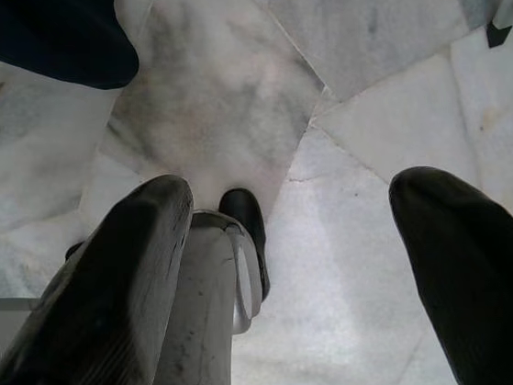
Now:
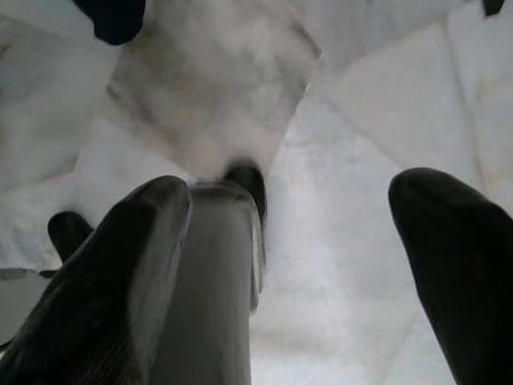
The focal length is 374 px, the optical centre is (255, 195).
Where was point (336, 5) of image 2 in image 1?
[338, 37]
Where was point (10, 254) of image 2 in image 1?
[18, 291]
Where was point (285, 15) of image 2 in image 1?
[287, 48]
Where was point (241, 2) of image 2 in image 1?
[242, 35]
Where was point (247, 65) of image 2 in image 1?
[249, 100]
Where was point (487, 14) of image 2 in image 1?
[491, 44]
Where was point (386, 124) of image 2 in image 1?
[390, 157]
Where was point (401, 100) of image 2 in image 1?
[405, 133]
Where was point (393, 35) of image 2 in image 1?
[396, 67]
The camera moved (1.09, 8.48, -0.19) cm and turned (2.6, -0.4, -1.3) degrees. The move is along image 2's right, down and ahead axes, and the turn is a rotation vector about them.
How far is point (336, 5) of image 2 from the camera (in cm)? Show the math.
Match in image 1: (338, 37)
Lens distortion: small
Corrected for the turn = (338, 37) rotated by (-2.6, 0.4, 1.3) degrees = (343, 58)
Shift in y = 58 − 5 = 53 px
Pixels from centre = 58 − 195 = -137 px
Depth = (focal length × move down − pixels from centre × move ahead) ÷ shift = (374 × 8.48 − (-137) × (-0.19)) ÷ 53 = (3171.52 − 26.03) ÷ 53 = 3145.49 ÷ 53 = 59.3 cm
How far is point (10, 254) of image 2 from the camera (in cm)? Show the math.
Match in image 1: (18, 291)
Lens distortion: small
Corrected for the turn = (18, 291) rotated by (-2.6, 0.4, 1.3) degrees = (16, 303)
Shift in y = 303 − 254 = 49 px
Pixels from centre = 303 − 195 = 108 px
Depth = (focal length × move down − pixels from centre × move ahead) ÷ shift = (374 × 8.48 − 108 × (-0.19)) ÷ 49 = (3171.52 − (-20.52)) ÷ 49 = 3192.04 ÷ 49 = 65.1 cm
